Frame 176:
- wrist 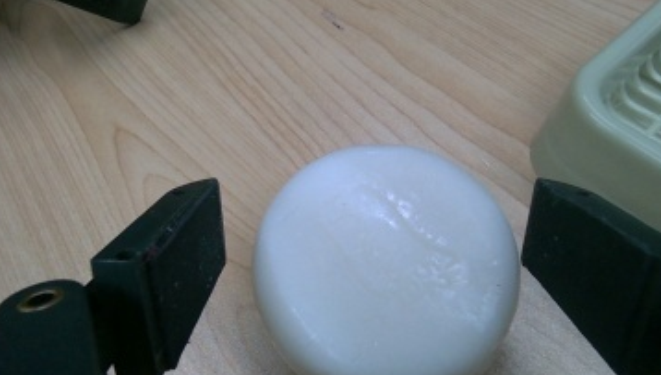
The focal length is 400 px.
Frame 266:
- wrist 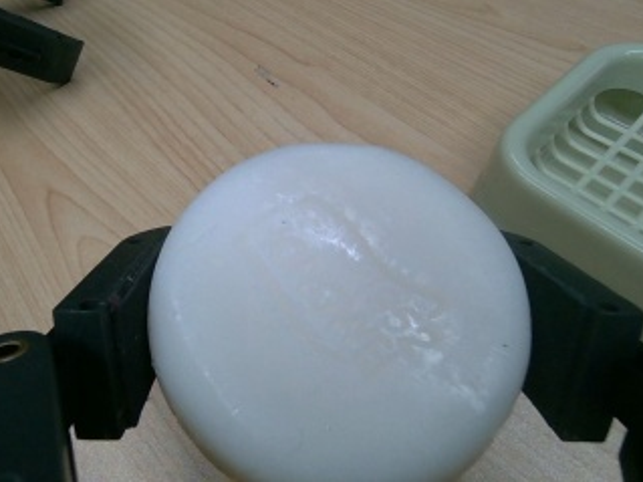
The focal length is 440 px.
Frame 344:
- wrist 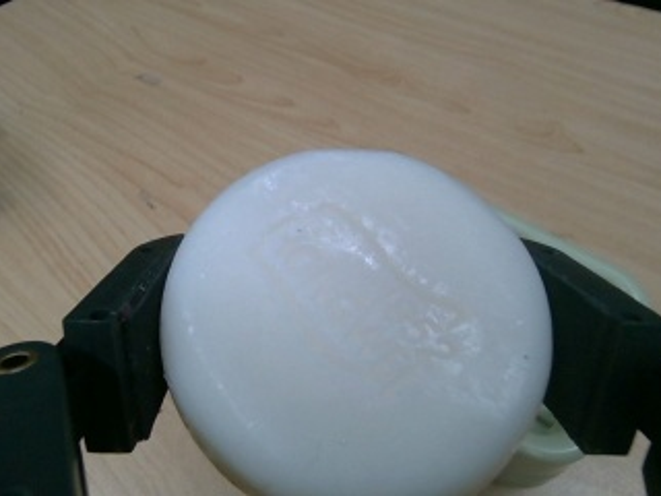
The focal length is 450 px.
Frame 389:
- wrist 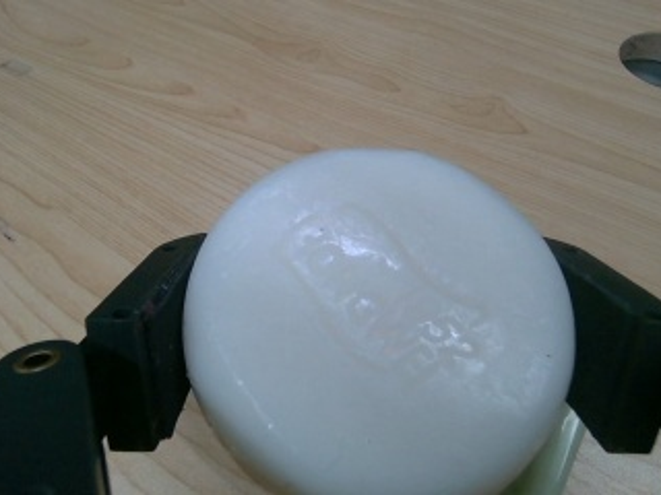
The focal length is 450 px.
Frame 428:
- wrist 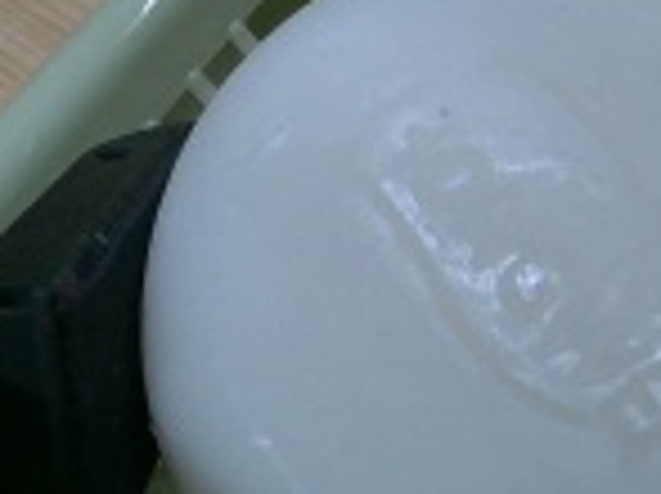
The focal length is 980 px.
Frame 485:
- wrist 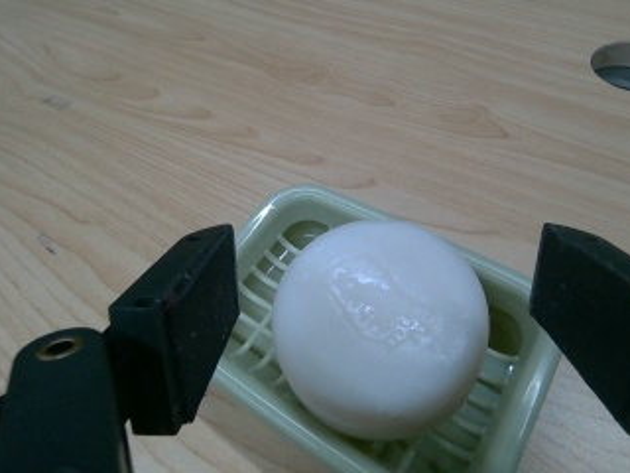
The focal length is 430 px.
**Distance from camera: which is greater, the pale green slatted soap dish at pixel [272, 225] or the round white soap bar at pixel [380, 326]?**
the pale green slatted soap dish

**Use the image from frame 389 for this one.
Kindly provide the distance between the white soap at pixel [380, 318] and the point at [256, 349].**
1.9 centimetres

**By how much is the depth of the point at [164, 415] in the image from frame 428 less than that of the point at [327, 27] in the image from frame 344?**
27.6 centimetres

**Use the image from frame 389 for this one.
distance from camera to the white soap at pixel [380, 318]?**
6.9 centimetres

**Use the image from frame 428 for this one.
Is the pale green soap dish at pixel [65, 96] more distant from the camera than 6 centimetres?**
yes

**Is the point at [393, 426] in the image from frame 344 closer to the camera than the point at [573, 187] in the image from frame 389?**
yes

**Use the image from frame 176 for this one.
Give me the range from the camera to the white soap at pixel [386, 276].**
8.8 centimetres

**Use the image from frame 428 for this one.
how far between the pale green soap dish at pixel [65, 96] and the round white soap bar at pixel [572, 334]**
7.2 centimetres

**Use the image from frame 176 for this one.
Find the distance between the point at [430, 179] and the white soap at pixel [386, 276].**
2.7 centimetres

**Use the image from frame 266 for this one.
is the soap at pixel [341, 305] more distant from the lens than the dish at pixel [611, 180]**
no

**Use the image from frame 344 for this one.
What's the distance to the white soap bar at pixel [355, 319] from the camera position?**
6.9 centimetres

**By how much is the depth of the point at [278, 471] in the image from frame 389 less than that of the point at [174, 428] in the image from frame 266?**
6.0 centimetres

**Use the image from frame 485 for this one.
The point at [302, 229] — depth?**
18.4 centimetres

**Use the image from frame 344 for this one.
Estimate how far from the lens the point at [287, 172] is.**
8.2 centimetres

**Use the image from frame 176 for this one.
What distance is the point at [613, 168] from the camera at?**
11.1 centimetres

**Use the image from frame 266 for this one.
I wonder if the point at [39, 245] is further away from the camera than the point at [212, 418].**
yes

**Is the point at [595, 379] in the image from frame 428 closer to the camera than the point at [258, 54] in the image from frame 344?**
yes

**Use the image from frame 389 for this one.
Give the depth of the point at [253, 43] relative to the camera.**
26.2 centimetres

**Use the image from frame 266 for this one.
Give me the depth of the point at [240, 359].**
6.5 centimetres

